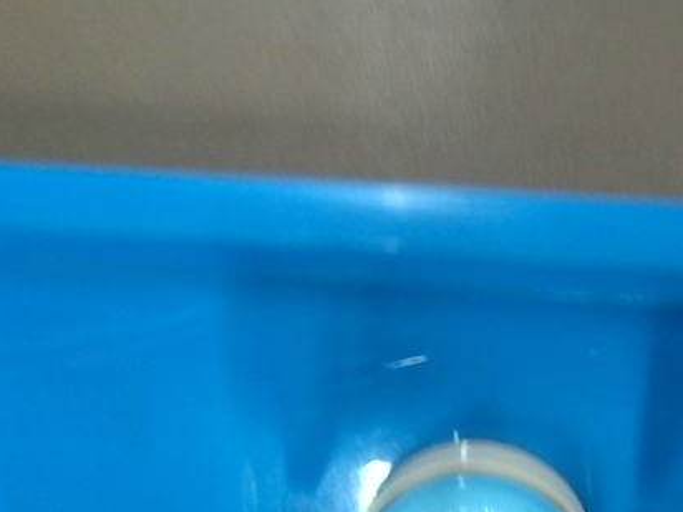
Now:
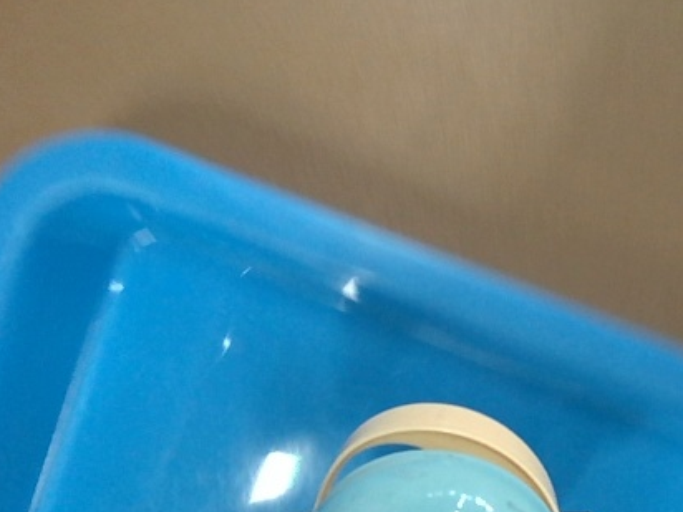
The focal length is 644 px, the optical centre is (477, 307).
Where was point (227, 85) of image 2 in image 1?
out of view
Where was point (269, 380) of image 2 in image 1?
[131, 374]
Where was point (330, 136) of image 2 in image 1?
[97, 84]
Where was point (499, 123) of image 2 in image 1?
[273, 0]
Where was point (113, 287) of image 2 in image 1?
out of view
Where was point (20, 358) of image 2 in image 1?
out of view
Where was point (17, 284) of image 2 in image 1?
out of view
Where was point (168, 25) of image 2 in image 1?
out of view
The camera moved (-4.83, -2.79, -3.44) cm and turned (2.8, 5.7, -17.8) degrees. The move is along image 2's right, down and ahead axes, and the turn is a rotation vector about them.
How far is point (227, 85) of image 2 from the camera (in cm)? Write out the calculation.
Same point in image 1: out of view, so can't triangulate
Depth by eye: about 18.9 cm
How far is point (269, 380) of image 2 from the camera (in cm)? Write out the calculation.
Same point in image 1: (131, 374)
Lens distortion: small
Without the rotation = (131, 374) rotated by (-2.8, -5.7, 17.8) degrees = (34, 284)
Shift in x = 34 - 269 = -235 px
Pixels from centre = 34 - 477 = -443 px
Depth = (focal length * move right - pixels from centre * move ahead) / shift = (644 * (-4.83) - (-443) * (-3.44)) / (-235) = (-3110.52 - 1523.92) / (-235) = -4634.44 / (-235) = 19.7 cm
